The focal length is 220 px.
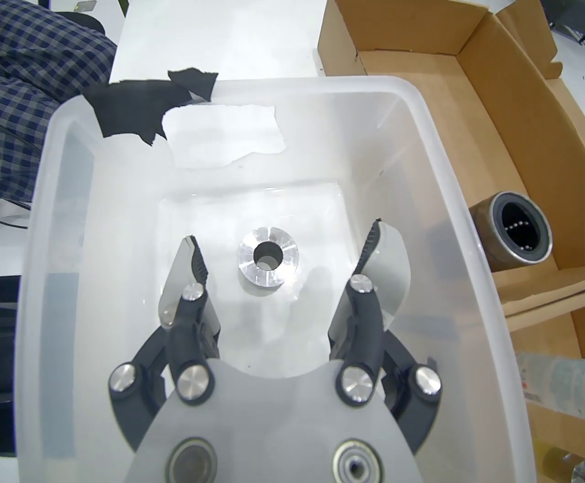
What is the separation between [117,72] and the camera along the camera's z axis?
0.23 m

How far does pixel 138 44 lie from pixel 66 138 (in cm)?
24.7

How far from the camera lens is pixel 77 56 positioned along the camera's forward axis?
0.32 metres

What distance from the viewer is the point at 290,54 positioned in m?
0.26

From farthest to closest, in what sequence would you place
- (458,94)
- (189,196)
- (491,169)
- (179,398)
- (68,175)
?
(458,94)
(491,169)
(189,196)
(68,175)
(179,398)

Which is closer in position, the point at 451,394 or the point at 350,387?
the point at 350,387

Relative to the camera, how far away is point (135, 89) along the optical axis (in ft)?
0.34

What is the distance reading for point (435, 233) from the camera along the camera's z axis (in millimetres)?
109

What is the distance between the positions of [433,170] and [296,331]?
0.469ft

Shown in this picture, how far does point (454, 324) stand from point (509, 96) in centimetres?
29.7

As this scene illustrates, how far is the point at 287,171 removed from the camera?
186mm

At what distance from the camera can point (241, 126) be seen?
0.13 m

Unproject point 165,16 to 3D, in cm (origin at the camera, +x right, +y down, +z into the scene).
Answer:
(-16.3, -28.8, 26.6)

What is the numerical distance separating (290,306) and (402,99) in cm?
16.0

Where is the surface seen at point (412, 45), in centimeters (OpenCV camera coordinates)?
(16.2, -24.2, 26.4)

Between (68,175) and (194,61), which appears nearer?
(68,175)

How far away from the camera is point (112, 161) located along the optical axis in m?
0.13
